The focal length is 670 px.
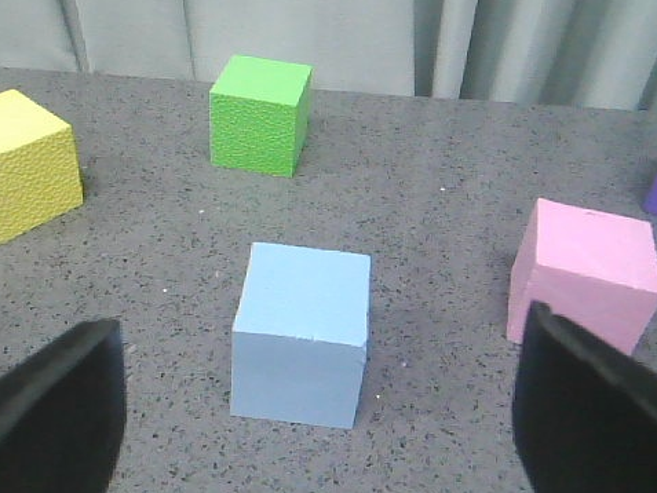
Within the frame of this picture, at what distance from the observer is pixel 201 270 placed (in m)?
0.41

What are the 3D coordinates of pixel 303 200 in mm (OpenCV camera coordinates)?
(-17, -32, 468)

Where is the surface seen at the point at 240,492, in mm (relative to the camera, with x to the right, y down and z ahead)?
(-39, 107, 305)

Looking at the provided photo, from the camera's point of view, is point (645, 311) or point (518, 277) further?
point (518, 277)

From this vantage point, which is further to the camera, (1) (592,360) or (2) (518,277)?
(2) (518,277)

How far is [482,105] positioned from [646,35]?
0.488 feet

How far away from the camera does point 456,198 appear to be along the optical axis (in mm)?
484

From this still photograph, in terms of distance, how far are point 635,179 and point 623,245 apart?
0.613ft

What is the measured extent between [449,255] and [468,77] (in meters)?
0.25

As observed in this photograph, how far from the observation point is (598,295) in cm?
34.8

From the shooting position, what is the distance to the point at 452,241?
44.8 cm

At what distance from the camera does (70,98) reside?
540 mm

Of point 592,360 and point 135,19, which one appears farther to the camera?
point 135,19

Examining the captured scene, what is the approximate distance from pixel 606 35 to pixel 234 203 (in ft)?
1.22

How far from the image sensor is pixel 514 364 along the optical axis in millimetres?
374

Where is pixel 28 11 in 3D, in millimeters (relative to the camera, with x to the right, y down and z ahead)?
(-245, -192, 541)

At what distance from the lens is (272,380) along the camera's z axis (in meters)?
0.31

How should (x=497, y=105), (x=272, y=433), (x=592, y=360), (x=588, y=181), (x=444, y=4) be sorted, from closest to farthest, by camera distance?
(x=592, y=360), (x=272, y=433), (x=588, y=181), (x=444, y=4), (x=497, y=105)

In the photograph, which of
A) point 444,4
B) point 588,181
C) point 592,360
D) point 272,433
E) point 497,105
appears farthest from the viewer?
point 497,105

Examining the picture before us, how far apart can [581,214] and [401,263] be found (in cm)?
11.0

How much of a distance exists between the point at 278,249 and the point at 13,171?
17.1cm

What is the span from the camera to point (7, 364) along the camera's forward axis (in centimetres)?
34.2

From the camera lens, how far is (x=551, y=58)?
61.9 centimetres
